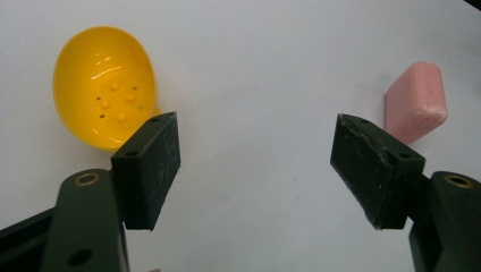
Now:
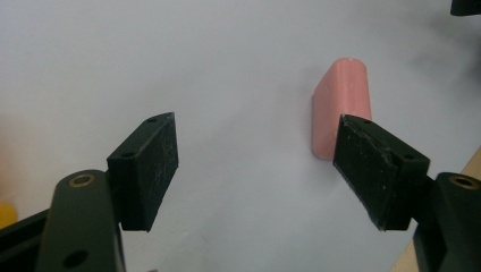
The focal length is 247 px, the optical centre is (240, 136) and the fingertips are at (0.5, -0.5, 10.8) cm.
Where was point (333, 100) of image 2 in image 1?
[410, 93]
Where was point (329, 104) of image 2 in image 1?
[407, 96]
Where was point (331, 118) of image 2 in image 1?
[409, 105]
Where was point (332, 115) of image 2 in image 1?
[410, 105]
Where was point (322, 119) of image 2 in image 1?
[398, 109]
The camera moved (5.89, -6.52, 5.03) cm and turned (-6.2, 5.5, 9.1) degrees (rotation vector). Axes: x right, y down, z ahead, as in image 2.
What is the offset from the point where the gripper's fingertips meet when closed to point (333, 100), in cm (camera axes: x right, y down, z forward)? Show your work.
Match in image 1: (410, 93)
Lens distortion: small
Without the rotation = (410, 93) rotated by (6.2, -5.5, -9.1) degrees = (371, 44)
Parallax in y = 44 - 100 = -56 px
Pixels from centre = 44 - 136 = -92 px
Depth = (focal length · move down - pixels from centre · move ahead) / parallax = (247 · (-6.52) - (-92) · 5.03) / (-56) = (-1610.44 - (-462.76)) / (-56) = -1147.68 / (-56) = 20.5 cm
Right of the camera = (x - centre x) · depth / focal length = (333 - 240) · 20.5 / 247 = 7.7 cm
Down from the camera = (y - centre y) · depth / focal length = (100 - 136) · 20.5 / 247 = -3.0 cm
Offset = (right, down, depth) - fingertips = (7.7, -3.0, 20.5) - (0.5, -0.5, 10.8) = (7.2, -2.5, 9.7) cm
Between the fingers? no
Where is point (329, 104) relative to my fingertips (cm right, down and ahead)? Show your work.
Match in image 1: (407, 96)
Lens distortion: small
Without the rotation = (407, 96) rotated by (6.2, -5.5, -9.1) degrees = (369, 48)
Parallax in y = 48 - 104 = -56 px
Pixels from centre = 48 - 136 = -88 px
Depth = (focal length · move down - pixels from centre · move ahead) / parallax = (247 · (-6.52) - (-88) · 5.03) / (-56) = (-1610.44 - (-442.64)) / (-56) = -1167.8 / (-56) = 20.9 cm
Right of the camera = (x - centre x) · depth / focal length = (329 - 240) · 20.9 / 247 = 7.5 cm
Down from the camera = (y - centre y) · depth / focal length = (104 - 136) · 20.9 / 247 = -2.7 cm
Offset = (right, down, depth) - fingertips = (7.5, -2.7, 20.9) - (0.5, -0.5, 10.8) = (7.0, -2.2, 10.1) cm
Between the fingers? no
